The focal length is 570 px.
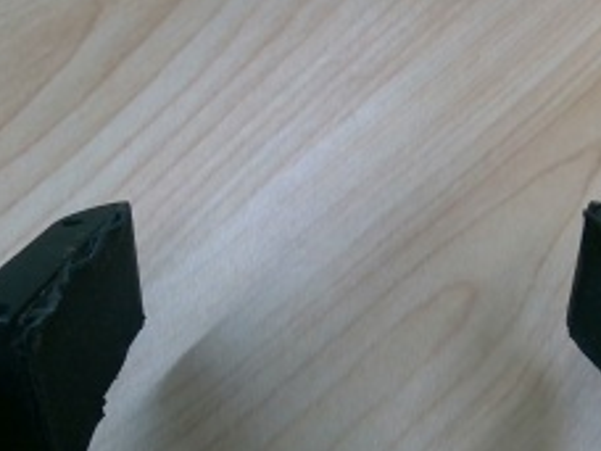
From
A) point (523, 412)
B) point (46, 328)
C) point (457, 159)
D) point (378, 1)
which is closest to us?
point (46, 328)

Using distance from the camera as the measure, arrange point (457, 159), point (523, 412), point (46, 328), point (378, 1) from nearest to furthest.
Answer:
point (46, 328), point (523, 412), point (457, 159), point (378, 1)

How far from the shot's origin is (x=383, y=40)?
0.151 metres

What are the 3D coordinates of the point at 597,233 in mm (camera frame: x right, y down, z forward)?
(42, 1, 79)

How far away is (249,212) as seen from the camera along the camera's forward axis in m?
0.127

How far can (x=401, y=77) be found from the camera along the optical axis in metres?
0.144

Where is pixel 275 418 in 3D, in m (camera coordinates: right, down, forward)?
(-0.005, 0.035, 0.104)

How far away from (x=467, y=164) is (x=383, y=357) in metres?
0.050

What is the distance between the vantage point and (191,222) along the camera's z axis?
12.6 centimetres

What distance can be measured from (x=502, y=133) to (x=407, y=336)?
5.6 cm

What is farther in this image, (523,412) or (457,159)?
(457,159)

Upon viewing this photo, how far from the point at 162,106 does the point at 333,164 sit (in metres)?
0.046

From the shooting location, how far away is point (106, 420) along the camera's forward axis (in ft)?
0.346

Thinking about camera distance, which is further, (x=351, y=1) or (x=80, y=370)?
(x=351, y=1)

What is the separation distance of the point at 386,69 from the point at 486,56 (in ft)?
0.086

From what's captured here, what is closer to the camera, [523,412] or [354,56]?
[523,412]

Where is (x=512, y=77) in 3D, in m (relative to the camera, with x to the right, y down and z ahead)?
(0.053, -0.037, 0.143)

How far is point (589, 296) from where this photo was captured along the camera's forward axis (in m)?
0.082

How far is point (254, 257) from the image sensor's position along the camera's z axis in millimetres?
121

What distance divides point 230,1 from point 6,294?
0.389 feet

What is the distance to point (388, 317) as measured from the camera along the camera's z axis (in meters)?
0.113

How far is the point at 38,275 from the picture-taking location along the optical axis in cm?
7.0
